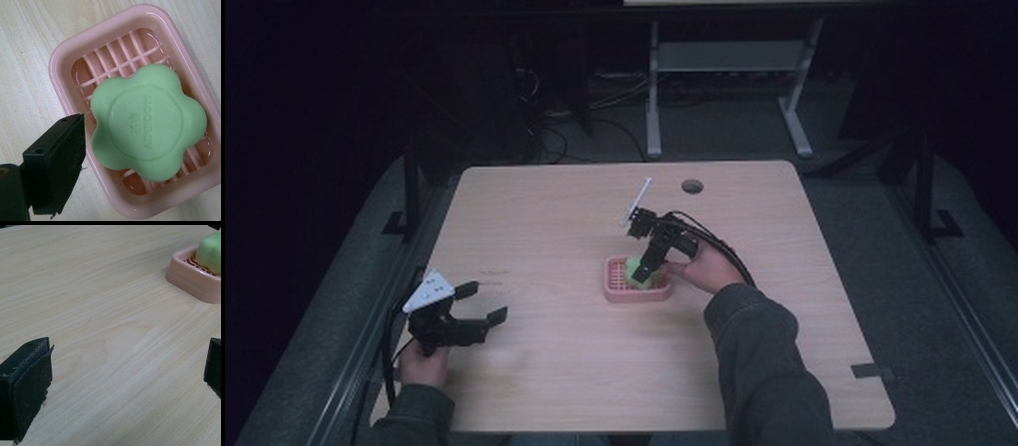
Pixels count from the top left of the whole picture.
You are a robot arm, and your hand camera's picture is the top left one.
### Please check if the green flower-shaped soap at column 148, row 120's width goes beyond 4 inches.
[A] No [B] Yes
[A]

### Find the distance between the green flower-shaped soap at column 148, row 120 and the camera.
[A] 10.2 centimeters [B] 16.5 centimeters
[A]

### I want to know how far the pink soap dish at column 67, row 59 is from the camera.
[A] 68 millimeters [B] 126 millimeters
[B]

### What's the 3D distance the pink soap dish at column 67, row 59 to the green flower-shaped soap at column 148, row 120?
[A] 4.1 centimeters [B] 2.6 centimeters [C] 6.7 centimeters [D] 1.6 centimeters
[C]

